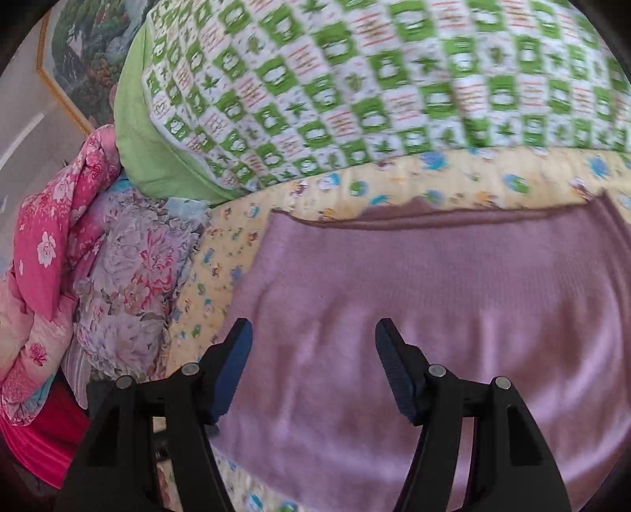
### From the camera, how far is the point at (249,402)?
210 mm.

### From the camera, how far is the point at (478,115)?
183 mm.

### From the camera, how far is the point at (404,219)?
209 mm.

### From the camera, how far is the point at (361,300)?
214 mm.

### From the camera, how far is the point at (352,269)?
230 mm.

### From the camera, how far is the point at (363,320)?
206 mm.

